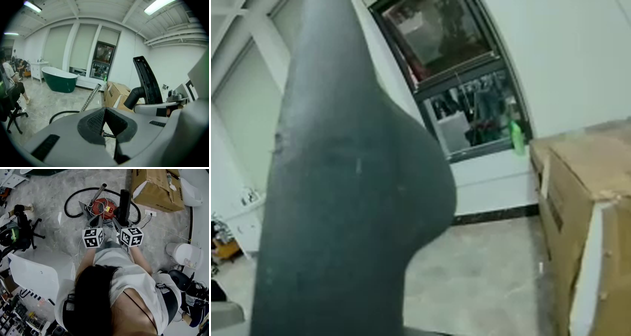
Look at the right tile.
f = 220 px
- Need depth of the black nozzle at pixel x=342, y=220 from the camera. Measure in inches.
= 2.2
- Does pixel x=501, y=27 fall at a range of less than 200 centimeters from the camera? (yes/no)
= Yes.
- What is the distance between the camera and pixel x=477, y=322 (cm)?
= 98.0
